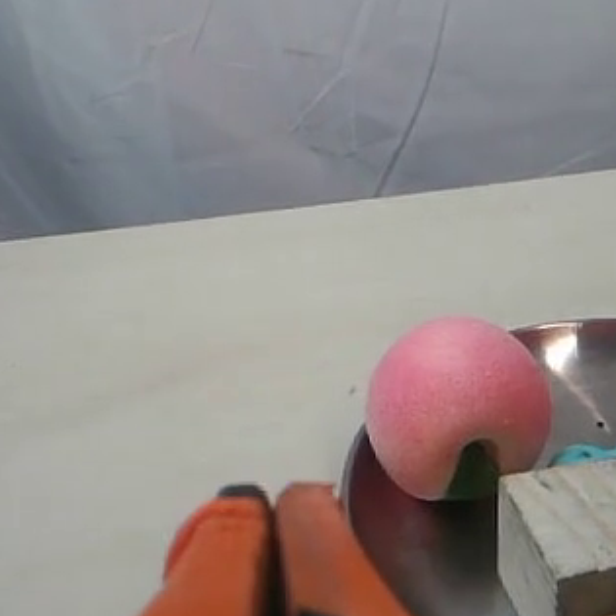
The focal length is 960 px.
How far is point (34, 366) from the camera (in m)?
0.545
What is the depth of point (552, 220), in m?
0.648
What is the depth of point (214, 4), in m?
0.771
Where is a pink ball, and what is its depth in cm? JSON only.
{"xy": [458, 384], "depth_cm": 37.9}
